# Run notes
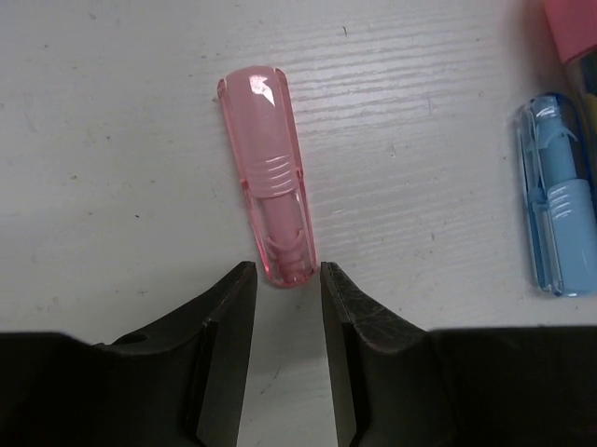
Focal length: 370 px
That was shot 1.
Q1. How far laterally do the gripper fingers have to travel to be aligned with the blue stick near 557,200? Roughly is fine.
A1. 11 cm right

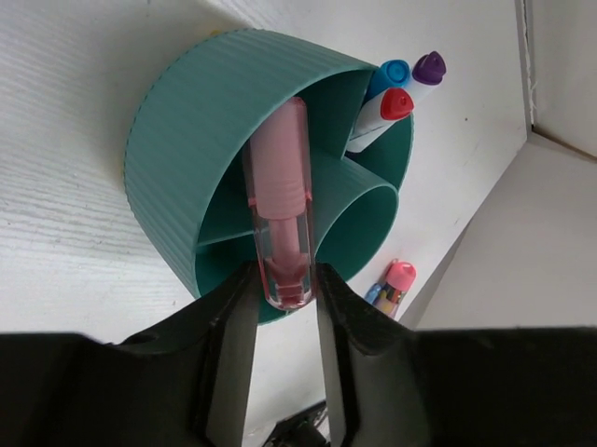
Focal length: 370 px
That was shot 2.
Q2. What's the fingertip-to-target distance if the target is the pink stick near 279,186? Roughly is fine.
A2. 3 cm

